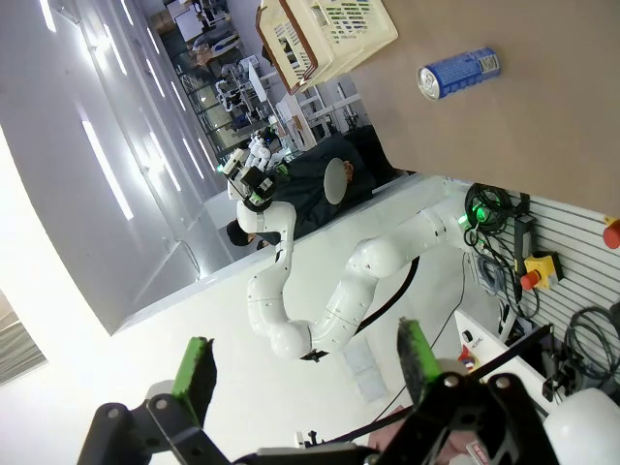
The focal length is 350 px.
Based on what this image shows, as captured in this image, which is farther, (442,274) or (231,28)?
(231,28)

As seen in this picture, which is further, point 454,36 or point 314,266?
point 314,266

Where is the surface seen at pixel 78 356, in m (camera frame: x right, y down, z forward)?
(-1.462, 0.722, 1.778)

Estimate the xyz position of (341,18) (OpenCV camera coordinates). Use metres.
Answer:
(0.064, -0.453, 0.604)

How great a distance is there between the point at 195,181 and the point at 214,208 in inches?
25.01

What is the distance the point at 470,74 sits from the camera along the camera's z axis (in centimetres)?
42.1

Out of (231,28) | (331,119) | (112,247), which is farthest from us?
(231,28)

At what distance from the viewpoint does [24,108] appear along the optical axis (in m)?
1.847

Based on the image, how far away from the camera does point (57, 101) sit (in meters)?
2.428

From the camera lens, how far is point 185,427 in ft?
0.278

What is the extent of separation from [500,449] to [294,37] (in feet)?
3.452

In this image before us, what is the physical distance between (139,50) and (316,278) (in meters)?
6.037

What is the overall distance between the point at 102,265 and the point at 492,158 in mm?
2443

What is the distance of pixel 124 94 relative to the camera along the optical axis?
13.525 ft

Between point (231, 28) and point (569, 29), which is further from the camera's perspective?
point (231, 28)

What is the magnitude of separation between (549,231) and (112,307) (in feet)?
7.767

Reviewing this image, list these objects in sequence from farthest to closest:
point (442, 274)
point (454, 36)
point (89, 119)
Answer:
1. point (89, 119)
2. point (442, 274)
3. point (454, 36)

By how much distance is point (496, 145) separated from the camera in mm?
545

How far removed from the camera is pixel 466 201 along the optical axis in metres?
0.898

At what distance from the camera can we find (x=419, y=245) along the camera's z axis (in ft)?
3.015

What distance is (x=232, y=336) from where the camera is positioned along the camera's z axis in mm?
1677

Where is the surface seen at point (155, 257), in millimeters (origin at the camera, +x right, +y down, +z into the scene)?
(-1502, 148, 3154)

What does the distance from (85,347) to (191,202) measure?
11.242 feet
